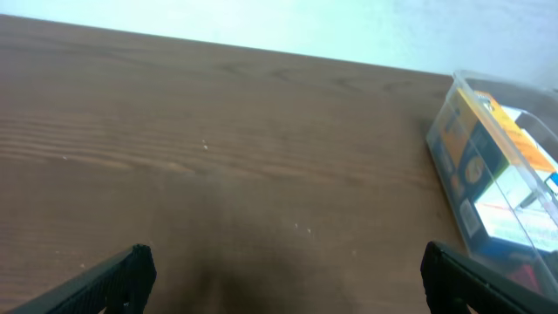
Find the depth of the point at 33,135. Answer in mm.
Approximately 292mm
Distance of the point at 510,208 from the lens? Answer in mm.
Approximately 228mm
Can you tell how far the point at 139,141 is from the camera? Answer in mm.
Approximately 309mm
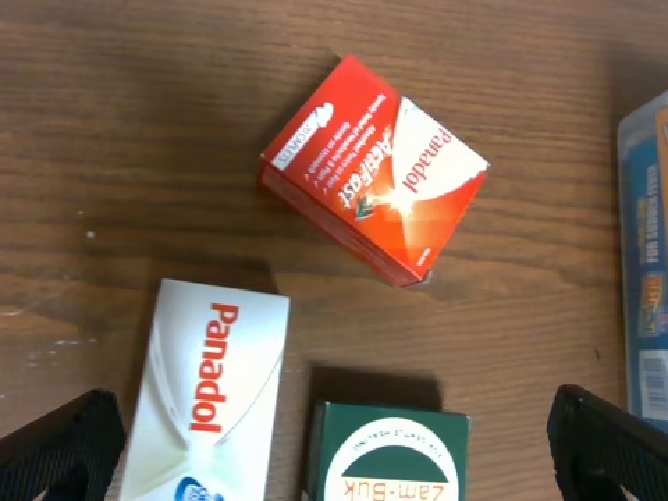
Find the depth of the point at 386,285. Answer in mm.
Approximately 222mm
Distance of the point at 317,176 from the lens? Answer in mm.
Approximately 191mm
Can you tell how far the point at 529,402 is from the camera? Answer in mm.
Approximately 231mm
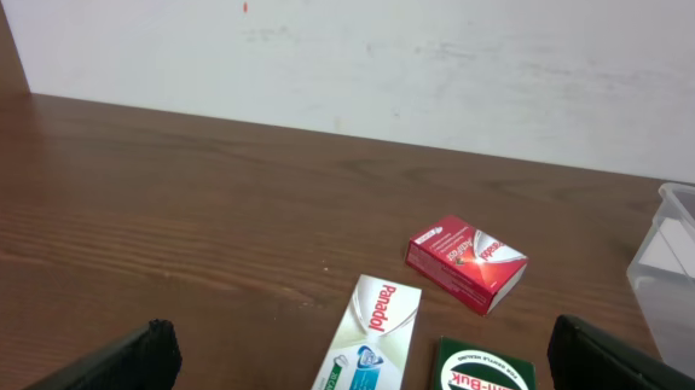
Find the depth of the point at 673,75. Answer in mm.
Approximately 520mm
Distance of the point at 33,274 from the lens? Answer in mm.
Approximately 318mm
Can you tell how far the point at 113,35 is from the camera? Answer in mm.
Approximately 570mm
